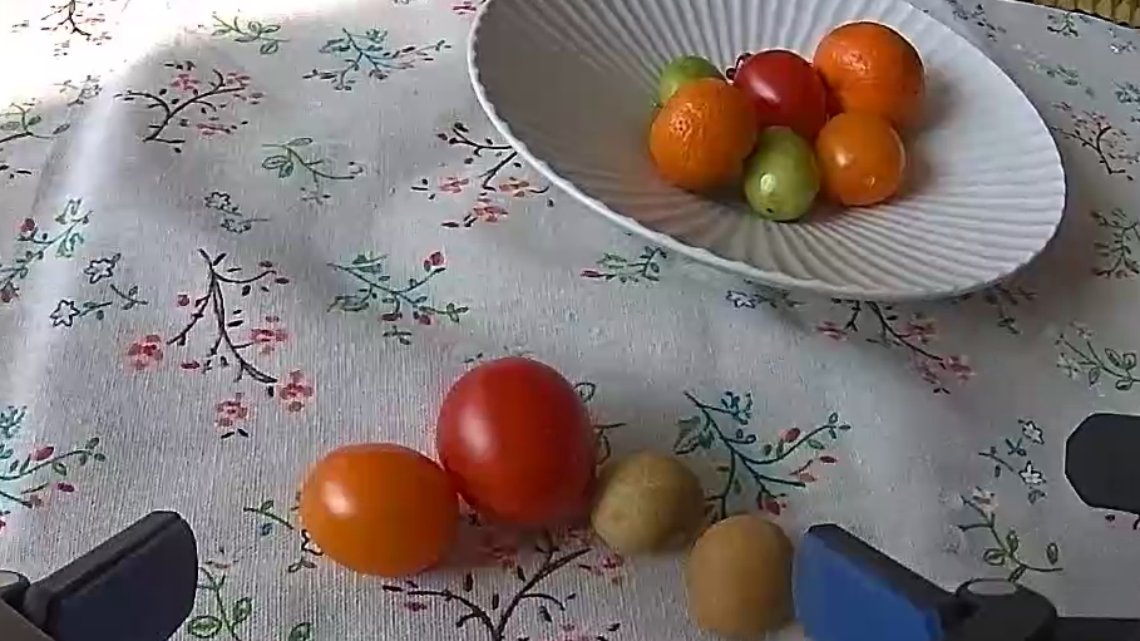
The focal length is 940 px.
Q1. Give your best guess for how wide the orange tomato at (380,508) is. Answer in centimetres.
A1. 3.4 centimeters

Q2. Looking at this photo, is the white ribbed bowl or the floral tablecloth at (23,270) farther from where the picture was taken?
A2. the white ribbed bowl

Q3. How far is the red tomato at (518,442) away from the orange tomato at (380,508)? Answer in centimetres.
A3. 3.2 centimeters

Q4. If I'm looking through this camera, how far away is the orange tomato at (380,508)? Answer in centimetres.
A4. 18.7 centimeters

